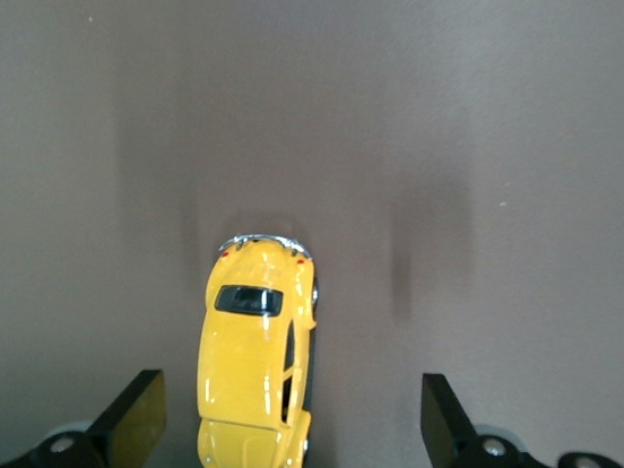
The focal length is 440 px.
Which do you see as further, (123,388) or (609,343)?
(123,388)

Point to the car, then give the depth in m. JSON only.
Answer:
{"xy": [256, 375], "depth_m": 0.164}

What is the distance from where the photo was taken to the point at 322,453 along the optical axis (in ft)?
0.666

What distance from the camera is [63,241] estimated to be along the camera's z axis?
0.708 ft

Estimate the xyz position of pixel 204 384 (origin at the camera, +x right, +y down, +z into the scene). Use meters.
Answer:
(-0.041, 0.057, 0.168)

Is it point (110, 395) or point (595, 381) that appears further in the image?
point (110, 395)

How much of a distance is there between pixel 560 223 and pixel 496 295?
3.9 centimetres

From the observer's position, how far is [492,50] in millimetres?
174

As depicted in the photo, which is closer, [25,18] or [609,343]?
[609,343]

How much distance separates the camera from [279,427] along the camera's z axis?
0.167 m

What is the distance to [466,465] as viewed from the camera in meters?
0.099

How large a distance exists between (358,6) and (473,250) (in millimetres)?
114

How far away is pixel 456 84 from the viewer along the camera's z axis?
0.584 feet

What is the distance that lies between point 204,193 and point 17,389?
0.469 ft

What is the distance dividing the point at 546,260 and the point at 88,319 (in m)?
0.213

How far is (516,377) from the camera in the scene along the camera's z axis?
0.185 meters

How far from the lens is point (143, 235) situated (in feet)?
0.683

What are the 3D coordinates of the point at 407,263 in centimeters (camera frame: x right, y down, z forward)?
(4.1, 1.3, 18.8)
